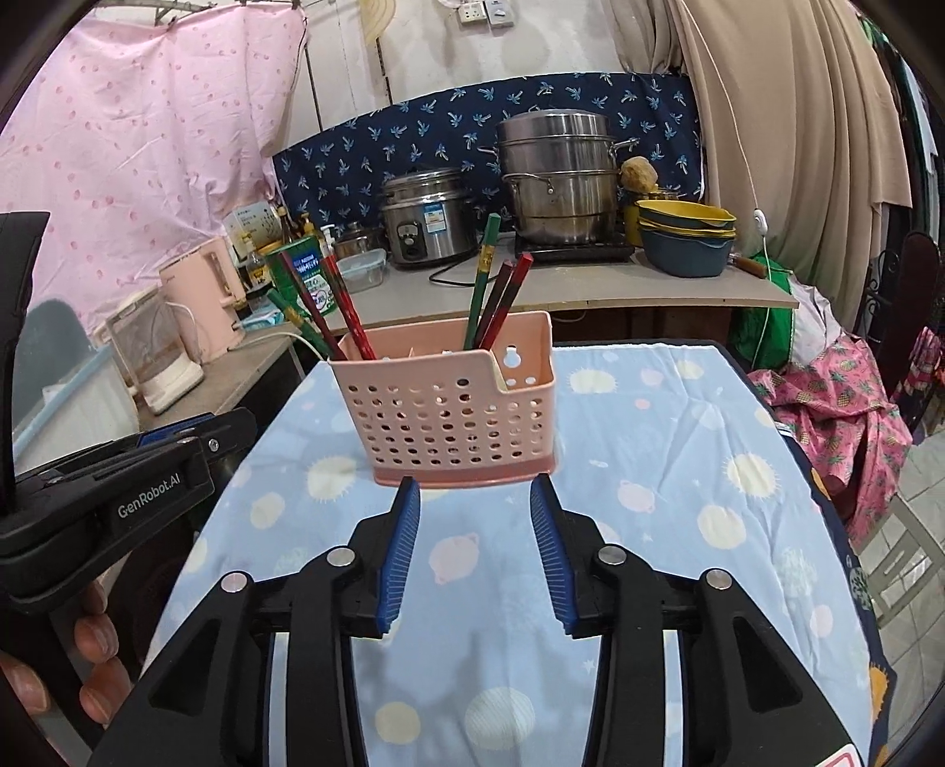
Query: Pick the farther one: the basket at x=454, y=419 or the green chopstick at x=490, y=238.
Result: The basket
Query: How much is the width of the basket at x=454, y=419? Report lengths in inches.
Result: 6.9 in
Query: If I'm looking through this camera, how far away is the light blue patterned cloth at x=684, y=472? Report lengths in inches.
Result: 12.2 in
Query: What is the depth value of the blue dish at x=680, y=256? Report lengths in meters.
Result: 0.632 m
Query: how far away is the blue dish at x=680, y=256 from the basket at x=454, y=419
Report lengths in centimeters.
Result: 63.1 cm
